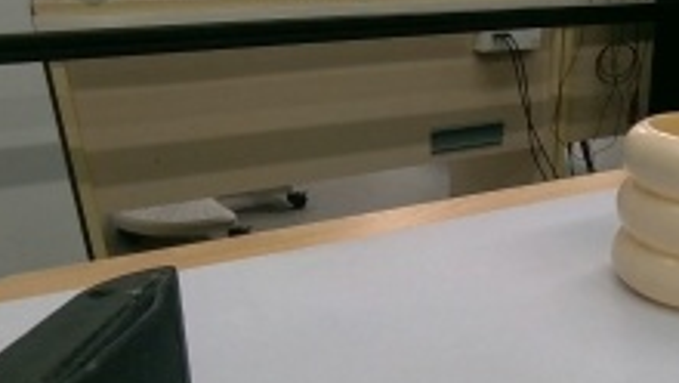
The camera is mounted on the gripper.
pixel (313, 57) distance from lens: 5.0ft
camera range to pixel (325, 205): 7.6ft
point-to-point distance pixel (322, 155)–pixel (115, 23): 1.7ft
pixel (322, 155) depth: 5.3ft
closer: pixel (405, 20) or pixel (439, 146): pixel (405, 20)
lens-to-pixel (115, 23) distance: 4.4ft
